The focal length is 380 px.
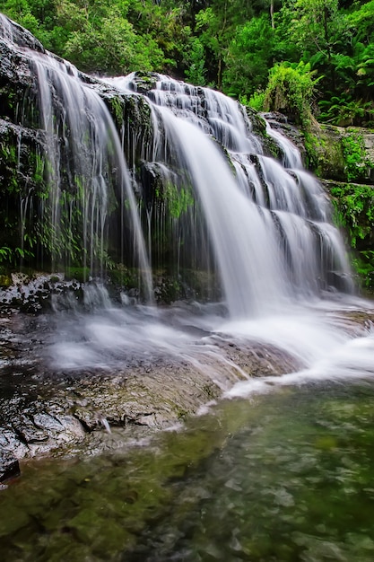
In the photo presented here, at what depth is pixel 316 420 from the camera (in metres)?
2.92

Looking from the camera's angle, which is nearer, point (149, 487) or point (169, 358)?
point (149, 487)

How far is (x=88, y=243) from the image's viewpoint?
6.32 metres

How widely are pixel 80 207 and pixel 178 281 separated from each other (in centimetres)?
222

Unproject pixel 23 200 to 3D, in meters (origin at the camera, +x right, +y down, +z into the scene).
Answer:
(-2.41, -1.19, 5.57)

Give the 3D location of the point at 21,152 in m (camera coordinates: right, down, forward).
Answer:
(-2.45, -1.90, 5.57)

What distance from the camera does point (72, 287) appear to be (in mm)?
5891

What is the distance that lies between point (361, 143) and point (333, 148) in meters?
1.12

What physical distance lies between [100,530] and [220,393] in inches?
75.1

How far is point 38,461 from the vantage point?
89.6 inches

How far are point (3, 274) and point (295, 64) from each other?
704 inches

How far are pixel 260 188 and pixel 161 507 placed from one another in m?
8.19

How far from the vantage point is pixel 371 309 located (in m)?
7.91

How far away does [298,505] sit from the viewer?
6.20 feet

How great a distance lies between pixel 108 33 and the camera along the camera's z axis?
1647 cm

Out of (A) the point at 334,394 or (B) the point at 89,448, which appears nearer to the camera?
(B) the point at 89,448

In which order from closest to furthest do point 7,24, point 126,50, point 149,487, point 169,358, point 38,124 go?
point 149,487, point 169,358, point 38,124, point 7,24, point 126,50

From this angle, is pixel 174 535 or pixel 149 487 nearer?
pixel 174 535

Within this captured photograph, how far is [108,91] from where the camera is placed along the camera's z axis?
22.8ft

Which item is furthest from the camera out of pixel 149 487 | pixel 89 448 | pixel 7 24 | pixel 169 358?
pixel 7 24

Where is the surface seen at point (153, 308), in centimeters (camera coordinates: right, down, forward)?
(-56, 47, 641)

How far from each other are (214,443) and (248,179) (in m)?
7.37

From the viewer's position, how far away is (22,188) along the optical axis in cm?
555
